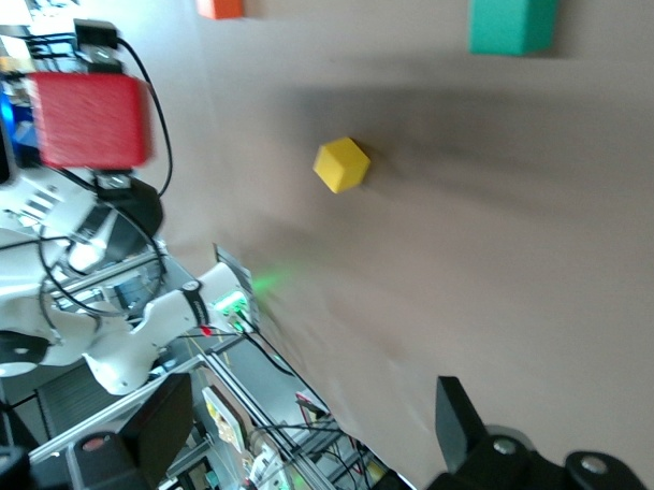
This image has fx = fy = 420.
If someone pokes the right side of the red block at (89, 120) from the camera's perspective, does it slide farther or closer with respect to the yellow cube at (340, 163)? -> farther
Were the yellow cube at (340, 163) swapped with the red block at (89, 120), would the yellow cube at (340, 163) move toward the right side of the frame? -> no
